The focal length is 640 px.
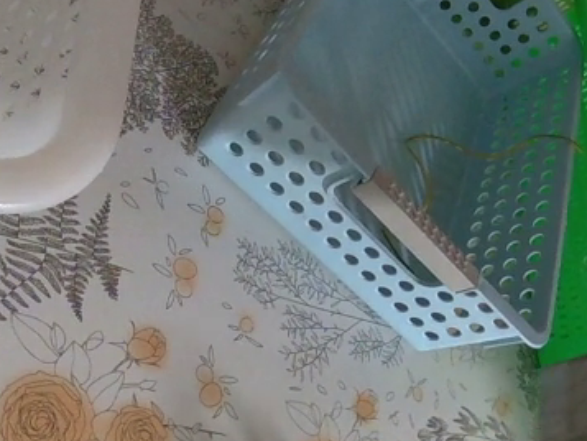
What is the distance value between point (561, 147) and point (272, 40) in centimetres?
22.5

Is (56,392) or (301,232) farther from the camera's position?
(301,232)

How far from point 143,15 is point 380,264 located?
0.18 metres

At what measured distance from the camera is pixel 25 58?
21.3 centimetres

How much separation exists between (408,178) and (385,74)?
0.08 m

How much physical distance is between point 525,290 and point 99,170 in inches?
11.02

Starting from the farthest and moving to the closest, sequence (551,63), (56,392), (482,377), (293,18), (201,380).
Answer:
1. (551,63)
2. (482,377)
3. (293,18)
4. (201,380)
5. (56,392)

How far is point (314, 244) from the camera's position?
35.5cm

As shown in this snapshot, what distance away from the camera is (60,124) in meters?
0.17

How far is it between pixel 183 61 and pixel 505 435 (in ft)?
1.05

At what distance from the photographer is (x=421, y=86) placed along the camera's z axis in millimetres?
501

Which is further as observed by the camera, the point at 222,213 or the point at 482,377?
the point at 482,377

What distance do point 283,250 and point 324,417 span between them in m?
0.09

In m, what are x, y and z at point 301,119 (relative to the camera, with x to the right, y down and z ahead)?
(0.003, -0.044, 0.288)

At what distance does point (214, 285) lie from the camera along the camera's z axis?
1.032 feet

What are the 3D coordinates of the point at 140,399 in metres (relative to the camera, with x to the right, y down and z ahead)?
(-0.066, 0.077, 0.268)

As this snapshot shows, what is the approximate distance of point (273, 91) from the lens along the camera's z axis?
0.28 m

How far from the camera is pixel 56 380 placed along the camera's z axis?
0.809ft

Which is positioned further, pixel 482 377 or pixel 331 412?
pixel 482 377

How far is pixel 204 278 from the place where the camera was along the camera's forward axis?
31.2 cm

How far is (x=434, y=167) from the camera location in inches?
18.69

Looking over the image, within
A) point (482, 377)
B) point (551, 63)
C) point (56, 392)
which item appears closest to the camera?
point (56, 392)

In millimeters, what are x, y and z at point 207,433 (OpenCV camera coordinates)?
(-39, 97, 284)
